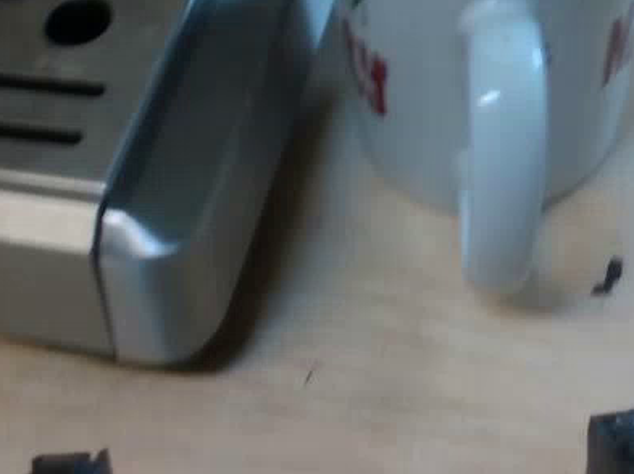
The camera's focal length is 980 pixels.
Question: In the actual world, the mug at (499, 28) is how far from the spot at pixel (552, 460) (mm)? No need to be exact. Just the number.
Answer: 108

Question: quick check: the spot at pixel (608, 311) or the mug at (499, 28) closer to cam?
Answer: mug at (499, 28)

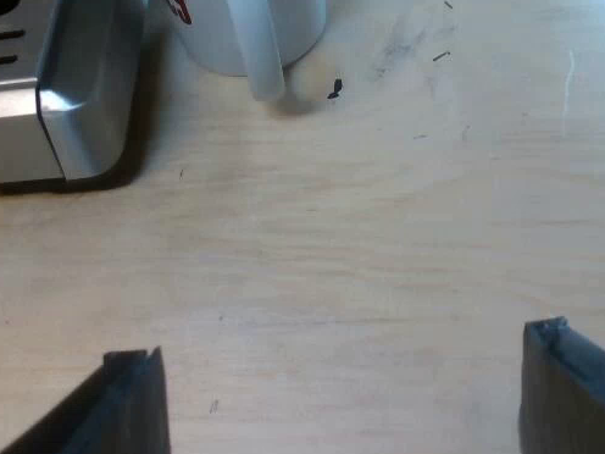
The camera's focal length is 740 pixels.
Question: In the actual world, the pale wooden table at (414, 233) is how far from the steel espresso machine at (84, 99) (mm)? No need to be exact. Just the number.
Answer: 153

